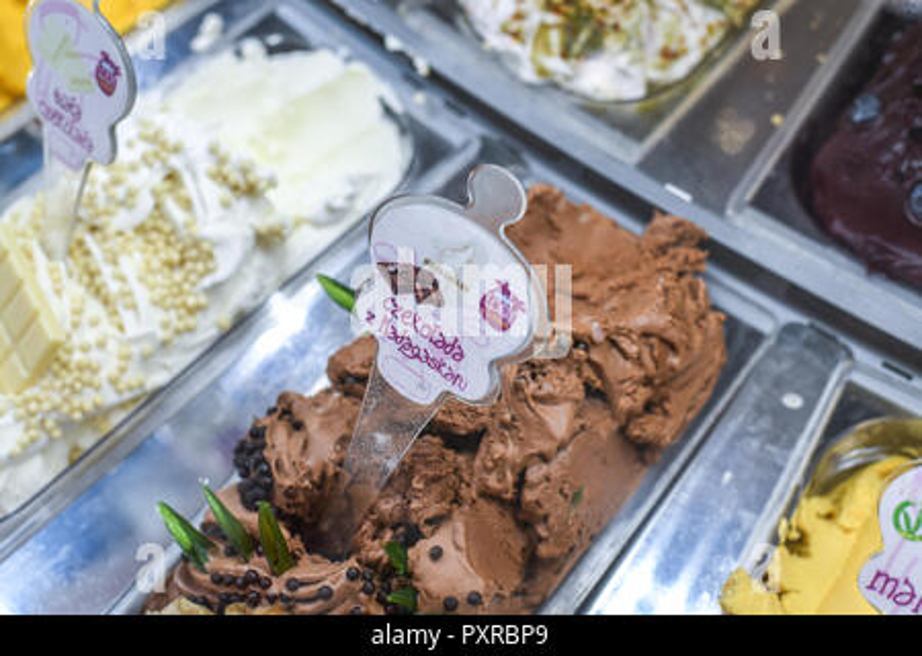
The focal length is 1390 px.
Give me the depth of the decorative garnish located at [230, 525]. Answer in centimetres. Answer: 58.1
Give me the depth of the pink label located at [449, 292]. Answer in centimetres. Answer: 51.5
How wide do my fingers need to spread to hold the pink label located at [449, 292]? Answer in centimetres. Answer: 6.7
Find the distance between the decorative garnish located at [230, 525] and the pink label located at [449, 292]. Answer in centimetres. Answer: 14.8
